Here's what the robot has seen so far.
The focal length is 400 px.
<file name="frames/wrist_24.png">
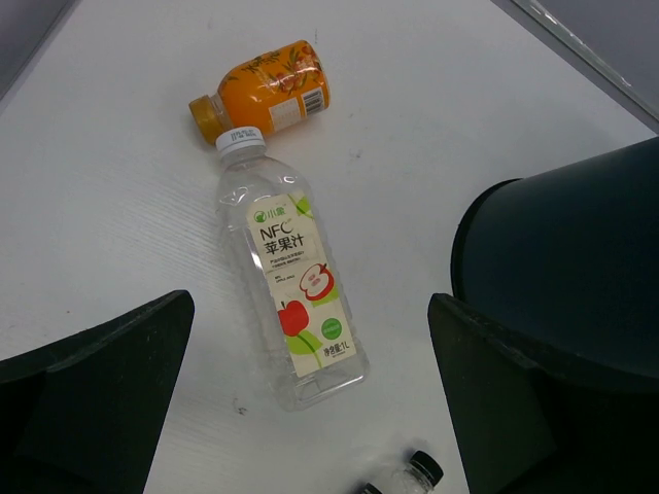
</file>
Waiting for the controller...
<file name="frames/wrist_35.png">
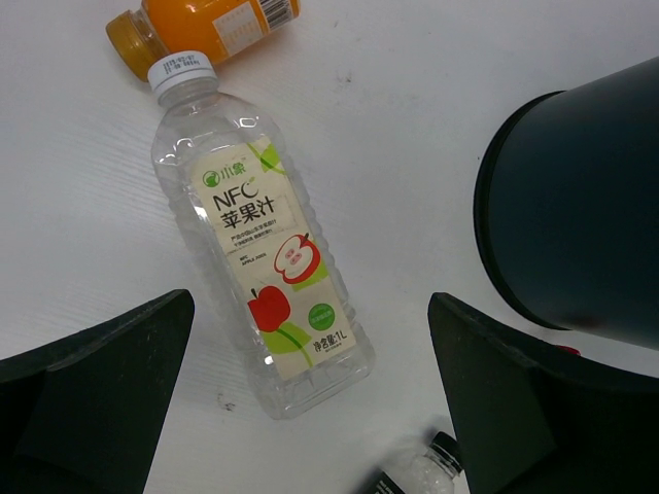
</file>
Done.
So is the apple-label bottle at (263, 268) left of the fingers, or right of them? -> left
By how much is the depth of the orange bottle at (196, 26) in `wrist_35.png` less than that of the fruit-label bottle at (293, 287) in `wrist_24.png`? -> 6.4 centimeters
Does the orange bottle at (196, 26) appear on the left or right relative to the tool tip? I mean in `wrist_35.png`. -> left
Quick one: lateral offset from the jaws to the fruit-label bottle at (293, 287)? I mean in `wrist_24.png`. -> 1.8 centimeters left
